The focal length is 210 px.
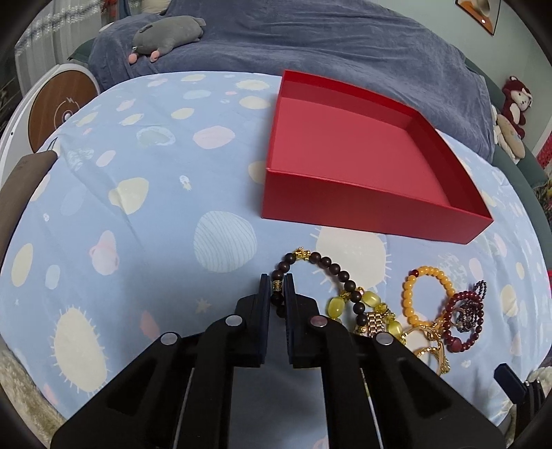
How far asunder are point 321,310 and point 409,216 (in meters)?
0.10

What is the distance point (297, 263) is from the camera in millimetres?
144

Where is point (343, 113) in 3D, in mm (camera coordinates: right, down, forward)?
(106, -174, 290)

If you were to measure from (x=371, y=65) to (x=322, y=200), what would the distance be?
1.14 m

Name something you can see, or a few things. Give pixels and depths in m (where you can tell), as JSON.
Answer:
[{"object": "dark bead bracelet", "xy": [323, 264]}, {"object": "red box", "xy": [348, 152], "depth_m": 0.229}]

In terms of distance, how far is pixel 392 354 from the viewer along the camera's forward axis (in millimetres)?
55

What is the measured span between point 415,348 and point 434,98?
4.066 ft

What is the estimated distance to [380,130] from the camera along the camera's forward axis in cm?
28.2

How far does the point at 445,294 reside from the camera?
0.459 feet

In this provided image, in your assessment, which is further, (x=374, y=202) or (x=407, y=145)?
(x=407, y=145)

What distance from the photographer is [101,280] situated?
112mm

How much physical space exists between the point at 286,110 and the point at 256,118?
5.2 cm

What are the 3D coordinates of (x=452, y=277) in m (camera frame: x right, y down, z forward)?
(0.173, 0.052, 0.150)

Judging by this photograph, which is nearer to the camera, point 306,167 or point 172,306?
point 172,306

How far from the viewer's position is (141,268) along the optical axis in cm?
12.4

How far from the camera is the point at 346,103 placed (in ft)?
0.95

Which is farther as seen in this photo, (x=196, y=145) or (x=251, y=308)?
(x=196, y=145)

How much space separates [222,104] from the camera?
0.27 metres
